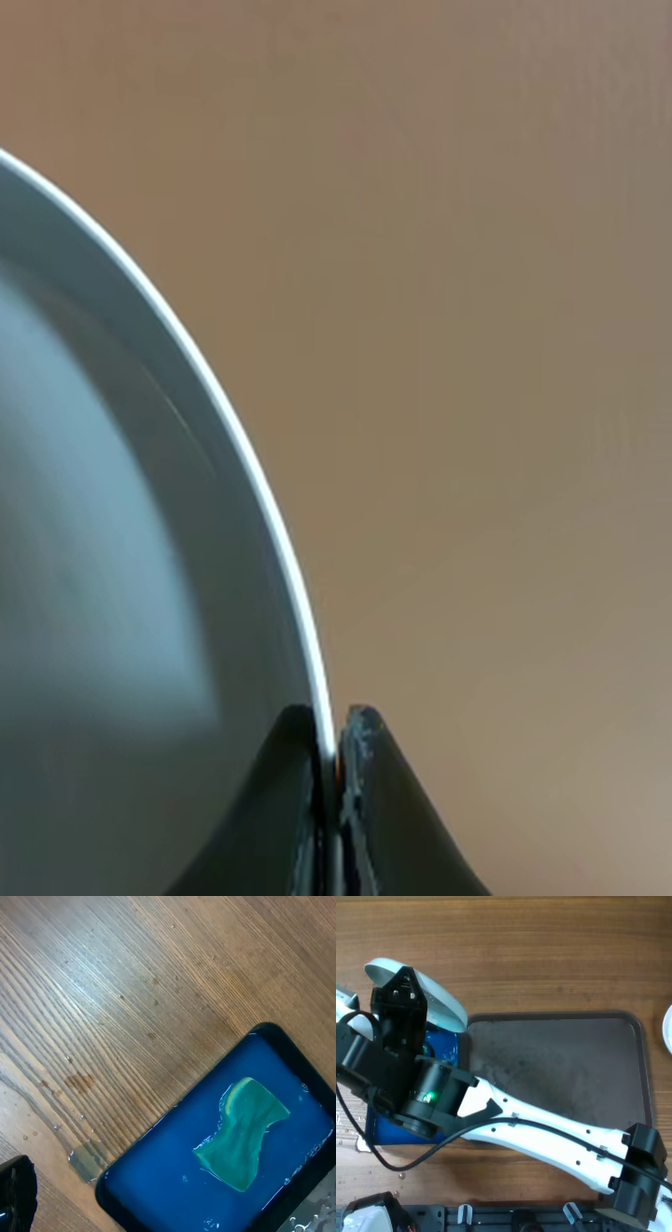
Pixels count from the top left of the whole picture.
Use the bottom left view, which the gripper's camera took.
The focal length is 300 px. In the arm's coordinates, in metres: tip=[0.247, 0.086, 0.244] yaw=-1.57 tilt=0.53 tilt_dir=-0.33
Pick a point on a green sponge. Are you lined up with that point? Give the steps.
Green sponge: at (244, 1128)
Where the gripper would land: (143, 1103)
Gap right in the picture ~ 0.113 m
Gap up in the picture ~ -0.027 m
Picture right, in the arm's axes = (cos(yaw), sin(yaw)) = (cos(-1.57), sin(-1.57)) = (0.001, -1.000)
Picture up, in the arm's axes = (-sin(yaw), cos(yaw)) = (1.000, 0.001)
Move = gap right * picture right + gap up * picture up = 0.113 * (0.001, -1.000) + (-0.027) * (1.000, 0.001) = (-0.027, -0.113) m
Goal = tip + move = (0.247, 0.086) + (-0.027, -0.113) = (0.220, -0.027) m
Distance to move = sqrt((-0.027)**2 + (-0.113)**2) = 0.116 m
Lined up (within 0.02 m)? 0.116 >= 0.02, so no
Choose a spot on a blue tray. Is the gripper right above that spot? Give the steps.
Blue tray: at (273, 1033)
Where the gripper would land: (143, 1103)
Gap right in the picture ~ 0.149 m
Gap up in the picture ~ 0.083 m
Picture right, in the arm's axes = (cos(yaw), sin(yaw)) = (cos(-1.57), sin(-1.57)) = (0.001, -1.000)
Picture up, in the arm's axes = (-sin(yaw), cos(yaw)) = (1.000, 0.001)
Move = gap right * picture right + gap up * picture up = 0.149 * (0.001, -1.000) + 0.083 * (1.000, 0.001) = (0.083, -0.149) m
Goal = tip + move = (0.247, 0.086) + (0.083, -0.149) = (0.330, -0.063) m
Distance to move = sqrt(0.083**2 + (-0.149)**2) = 0.171 m
Lined up (within 0.02 m)? 0.171 >= 0.02, so no
